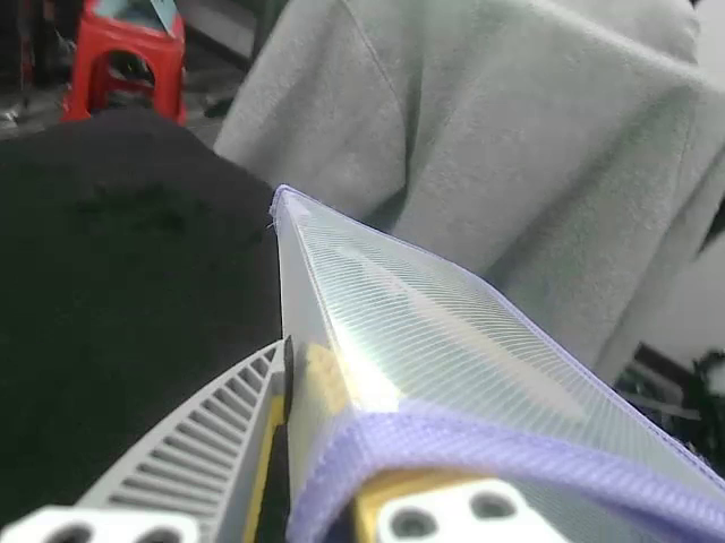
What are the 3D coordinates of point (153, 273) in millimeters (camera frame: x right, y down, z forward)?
(-139, 7, 368)

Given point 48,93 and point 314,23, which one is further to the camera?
point 48,93

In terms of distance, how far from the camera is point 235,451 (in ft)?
0.301

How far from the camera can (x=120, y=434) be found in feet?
0.914

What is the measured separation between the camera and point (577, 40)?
1.794 ft

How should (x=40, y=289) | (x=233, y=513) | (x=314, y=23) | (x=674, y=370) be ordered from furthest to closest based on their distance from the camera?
(x=674, y=370), (x=314, y=23), (x=40, y=289), (x=233, y=513)

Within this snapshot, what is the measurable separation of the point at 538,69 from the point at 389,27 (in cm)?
18.0

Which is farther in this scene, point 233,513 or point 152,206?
point 152,206

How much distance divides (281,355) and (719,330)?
1.663 metres

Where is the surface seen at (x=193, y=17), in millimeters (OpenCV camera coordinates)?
(-741, -1176, 2468)

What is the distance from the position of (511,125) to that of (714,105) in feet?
0.644

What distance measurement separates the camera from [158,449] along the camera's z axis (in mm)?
89

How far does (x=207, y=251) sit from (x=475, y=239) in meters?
0.321

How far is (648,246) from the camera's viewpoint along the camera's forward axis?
0.577m

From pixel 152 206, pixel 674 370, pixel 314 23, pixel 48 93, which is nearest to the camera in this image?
pixel 152 206

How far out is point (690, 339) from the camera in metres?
1.476

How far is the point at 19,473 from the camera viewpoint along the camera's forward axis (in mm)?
248

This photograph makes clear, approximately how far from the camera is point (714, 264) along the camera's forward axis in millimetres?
1371

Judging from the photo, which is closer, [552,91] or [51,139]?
[51,139]

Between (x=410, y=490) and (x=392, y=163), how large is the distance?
0.589m

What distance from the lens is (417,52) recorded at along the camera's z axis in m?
0.625

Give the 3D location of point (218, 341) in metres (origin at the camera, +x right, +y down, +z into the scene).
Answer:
(-0.087, 0.052, 0.344)

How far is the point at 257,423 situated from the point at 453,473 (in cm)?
3.8
